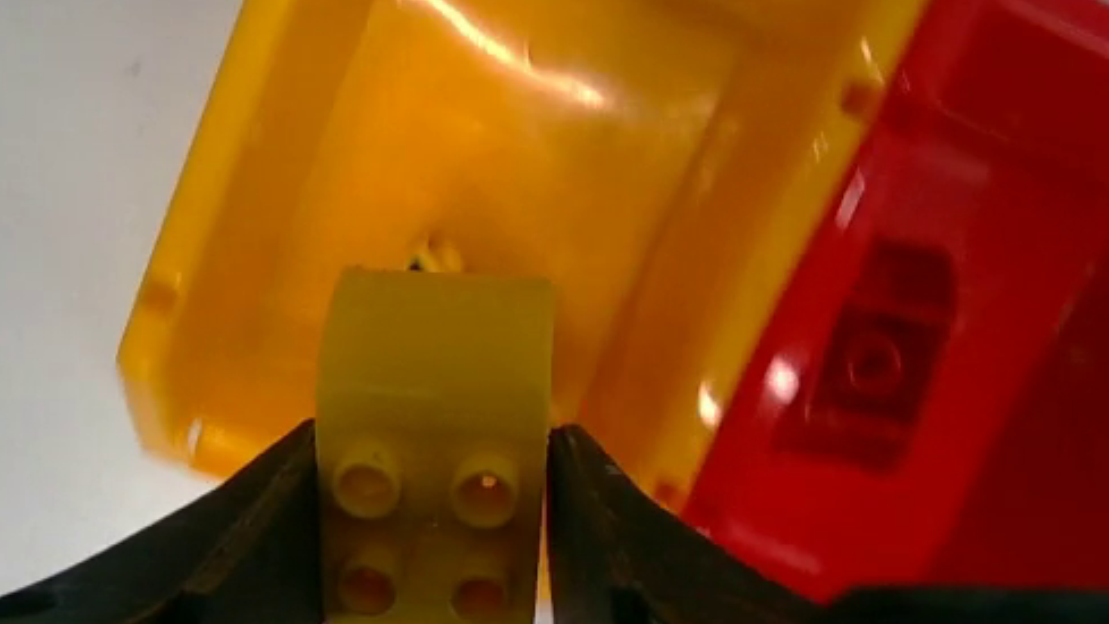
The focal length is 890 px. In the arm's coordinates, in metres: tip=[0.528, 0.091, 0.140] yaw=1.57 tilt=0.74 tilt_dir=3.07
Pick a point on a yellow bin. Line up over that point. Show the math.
Yellow bin: at (275, 123)
Spot straight below the gripper: (436, 441)
Offset right in the picture ≈ -0.034 m
Offset up in the picture ≈ 0.057 m
Picture right, in the arm's axes = (cos(yaw), sin(yaw)) = (cos(1.57), sin(1.57)) = (0.001, 1.000)
Picture up, in the arm's axes = (-sin(yaw), cos(yaw)) = (-1.000, 0.001)
Move = offset right · picture right + offset up · picture up = -0.034 · (0.001, 1.000) + 0.057 · (-1.000, 0.001) = (-0.057, -0.034) m
Target = tip + move = (0.528, 0.091) + (-0.057, -0.034) = (0.471, 0.057) m
Distance to move = √((-0.057)² + (-0.034)²) = 0.066 m
Lined up already (within 0.02 m)? 0.066 ≥ 0.02, so no
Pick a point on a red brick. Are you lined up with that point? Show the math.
Red brick: at (876, 361)
Spot straight below the gripper: (436, 441)
Offset right in the picture ≈ 0.118 m
Offset up in the picture ≈ -0.001 m
Picture right, in the arm's axes = (cos(yaw), sin(yaw)) = (cos(1.57), sin(1.57)) = (0.001, 1.000)
Picture up, in the arm's axes = (-sin(yaw), cos(yaw)) = (-1.000, 0.001)
Move = offset right · picture right + offset up · picture up = 0.118 · (0.001, 1.000) + (-0.001) · (-1.000, 0.001) = (0.001, 0.118) m
Target = tip + move = (0.528, 0.091) + (0.001, 0.118) = (0.529, 0.209) m
Distance to move = √(0.001² + 0.118²) = 0.118 m
Lined up (within 0.02 m)? 0.118 ≥ 0.02, so no
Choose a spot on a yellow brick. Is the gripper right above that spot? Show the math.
Yellow brick: at (434, 350)
Spot straight below the gripper: (436, 441)
Offset right in the picture ≈ -0.001 m
Offset up in the picture ≈ 0.020 m
Picture right, in the arm's axes = (cos(yaw), sin(yaw)) = (cos(1.57), sin(1.57)) = (0.001, 1.000)
Picture up, in the arm's axes = (-sin(yaw), cos(yaw)) = (-1.000, 0.001)
Move = offset right · picture right + offset up · picture up = -0.001 · (0.001, 1.000) + 0.020 · (-1.000, 0.001) = (-0.020, -0.001) m
Target = tip + move = (0.528, 0.091) + (-0.020, -0.001) = (0.508, 0.090) m
Distance to move = √((-0.020)² + (-0.001)²) = 0.02002 m
Lined up (within 0.02 m)? 0.02002 ≥ 0.02, so no
